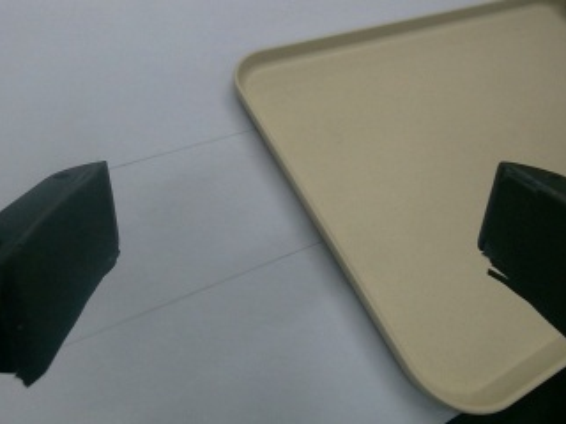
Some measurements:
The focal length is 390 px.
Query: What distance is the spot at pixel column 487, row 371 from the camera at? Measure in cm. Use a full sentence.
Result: The spot at pixel column 487, row 371 sits 19.6 centimeters from the camera.
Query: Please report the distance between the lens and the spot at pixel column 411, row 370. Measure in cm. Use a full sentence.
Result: The depth of the spot at pixel column 411, row 370 is 18.2 centimeters.
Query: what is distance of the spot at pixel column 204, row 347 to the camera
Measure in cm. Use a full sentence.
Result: The depth of the spot at pixel column 204, row 347 is 18.3 centimeters.
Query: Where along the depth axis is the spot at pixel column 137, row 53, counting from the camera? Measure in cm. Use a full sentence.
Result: The spot at pixel column 137, row 53 sits 27.7 centimeters from the camera.
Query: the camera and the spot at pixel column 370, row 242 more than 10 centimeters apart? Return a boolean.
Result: true
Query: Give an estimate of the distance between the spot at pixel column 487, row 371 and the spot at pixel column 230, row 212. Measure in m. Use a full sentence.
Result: The actual distance between the spot at pixel column 487, row 371 and the spot at pixel column 230, row 212 is close to 0.159 meters.
